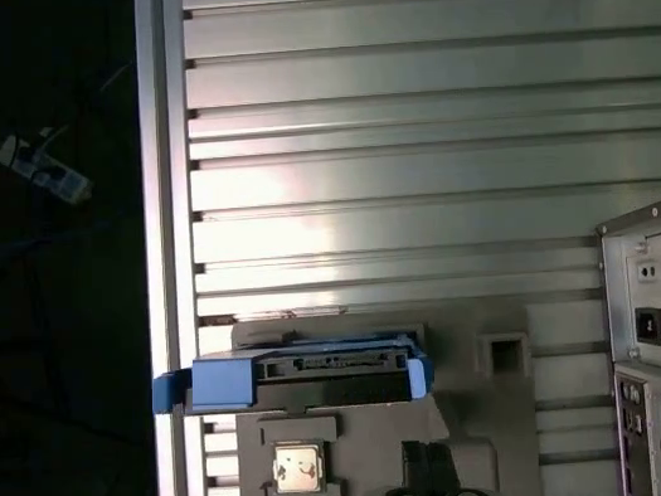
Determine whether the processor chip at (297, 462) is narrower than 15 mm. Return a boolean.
false

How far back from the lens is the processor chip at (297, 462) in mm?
346

